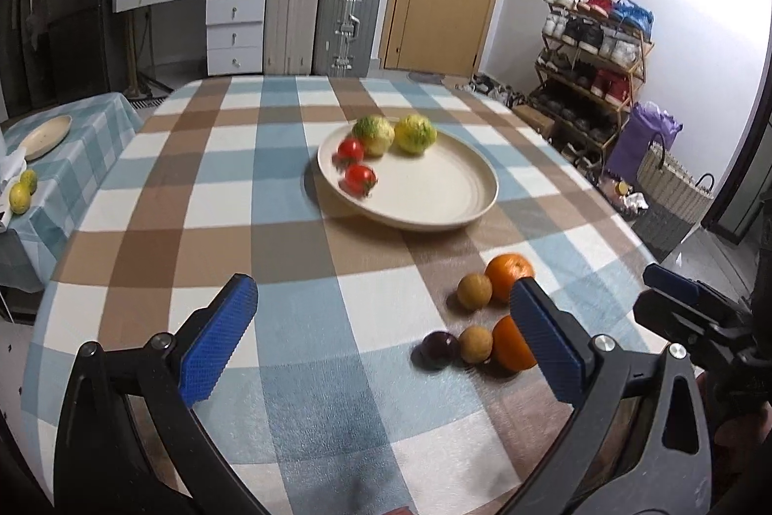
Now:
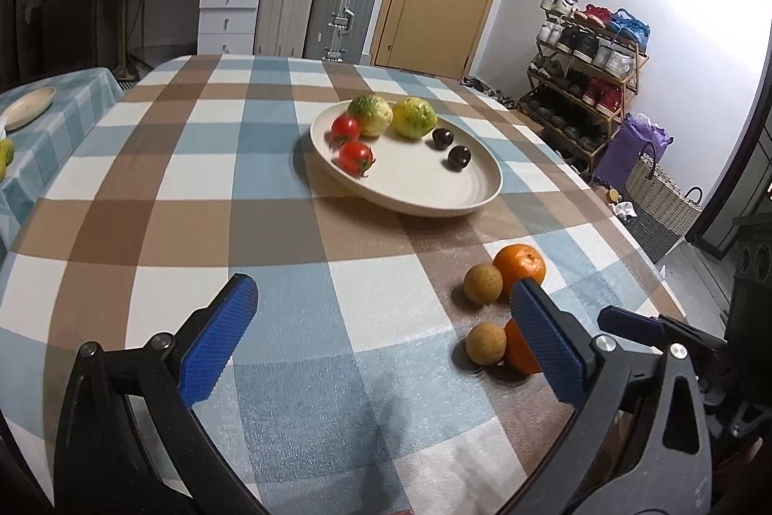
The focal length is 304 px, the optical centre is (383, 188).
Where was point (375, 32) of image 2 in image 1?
[382, 35]
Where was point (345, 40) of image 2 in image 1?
[353, 46]
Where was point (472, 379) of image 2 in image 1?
[462, 375]
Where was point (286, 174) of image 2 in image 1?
[298, 197]
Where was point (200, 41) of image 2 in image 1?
[209, 56]
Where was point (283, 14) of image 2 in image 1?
[289, 25]
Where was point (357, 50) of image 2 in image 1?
[365, 55]
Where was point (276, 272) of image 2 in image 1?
[292, 287]
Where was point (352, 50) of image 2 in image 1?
[360, 56]
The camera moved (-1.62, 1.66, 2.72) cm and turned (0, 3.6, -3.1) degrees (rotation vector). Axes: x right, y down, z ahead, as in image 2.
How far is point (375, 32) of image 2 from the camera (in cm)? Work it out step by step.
Match in image 1: (382, 35)
Lens distortion: too large to triangulate
Depth by eye ≈ 213.7 cm
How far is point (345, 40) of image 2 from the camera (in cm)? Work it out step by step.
Match in image 1: (353, 46)
Lens distortion: too large to triangulate
Depth by eye ≈ 162.2 cm
